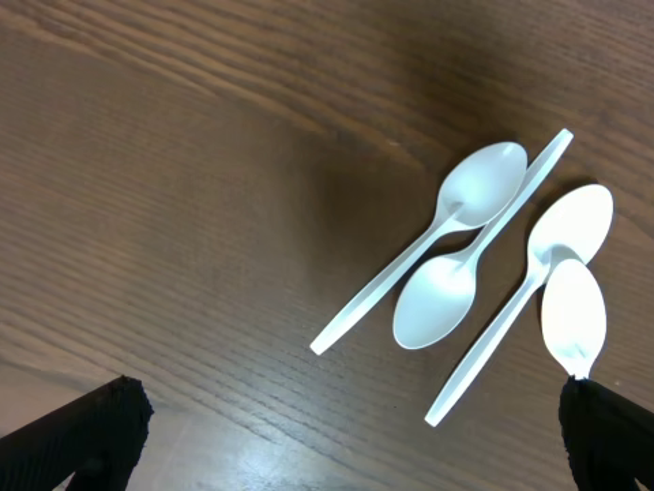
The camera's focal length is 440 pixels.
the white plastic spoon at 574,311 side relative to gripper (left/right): right
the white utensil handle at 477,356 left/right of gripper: right
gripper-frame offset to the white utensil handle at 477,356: right by 7.5 cm; down by 9.8 cm; forward by 13.1 cm
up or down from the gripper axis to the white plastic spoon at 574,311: down
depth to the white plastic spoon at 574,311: 25.1 cm
